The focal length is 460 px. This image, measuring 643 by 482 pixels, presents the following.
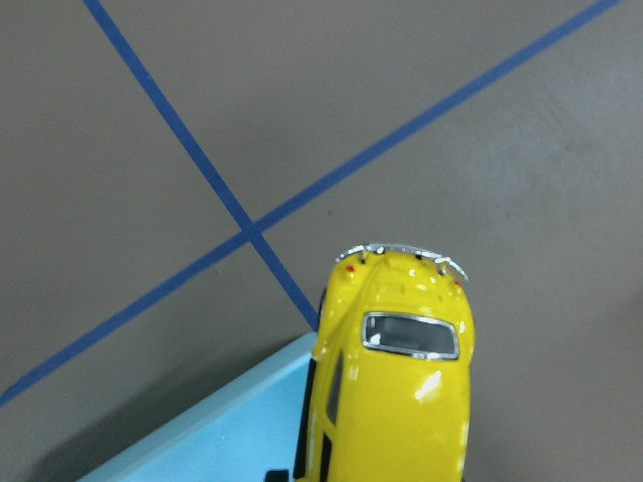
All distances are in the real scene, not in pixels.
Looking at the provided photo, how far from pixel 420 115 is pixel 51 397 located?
0.35 m

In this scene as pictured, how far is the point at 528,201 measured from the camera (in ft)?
1.18

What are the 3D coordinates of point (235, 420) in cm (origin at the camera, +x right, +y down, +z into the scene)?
(-6.5, 13.7, 35.0)

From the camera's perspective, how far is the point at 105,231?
0.34 m

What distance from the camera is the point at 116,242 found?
1.135 feet

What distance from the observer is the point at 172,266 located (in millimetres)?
348

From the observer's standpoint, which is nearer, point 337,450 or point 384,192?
point 337,450

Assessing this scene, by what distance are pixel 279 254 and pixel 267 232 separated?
1.9cm

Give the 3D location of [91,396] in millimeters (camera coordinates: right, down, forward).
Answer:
(-172, 117, 345)

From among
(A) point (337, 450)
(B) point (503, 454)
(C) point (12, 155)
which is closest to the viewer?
(A) point (337, 450)

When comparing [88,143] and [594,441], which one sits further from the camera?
[594,441]

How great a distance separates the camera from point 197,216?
34.8 cm

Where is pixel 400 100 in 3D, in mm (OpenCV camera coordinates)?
(60, -106, 354)

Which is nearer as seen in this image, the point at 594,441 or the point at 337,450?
the point at 337,450

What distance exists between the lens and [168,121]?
34.6cm

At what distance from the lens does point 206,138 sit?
13.70 inches

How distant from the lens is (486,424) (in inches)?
14.27

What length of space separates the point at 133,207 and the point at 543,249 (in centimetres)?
31.5

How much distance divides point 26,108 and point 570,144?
0.41m

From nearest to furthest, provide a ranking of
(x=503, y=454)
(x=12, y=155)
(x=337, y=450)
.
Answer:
1. (x=337, y=450)
2. (x=12, y=155)
3. (x=503, y=454)

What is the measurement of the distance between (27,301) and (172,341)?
111mm

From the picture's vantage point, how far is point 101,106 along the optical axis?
344 mm

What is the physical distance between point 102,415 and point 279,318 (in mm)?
150
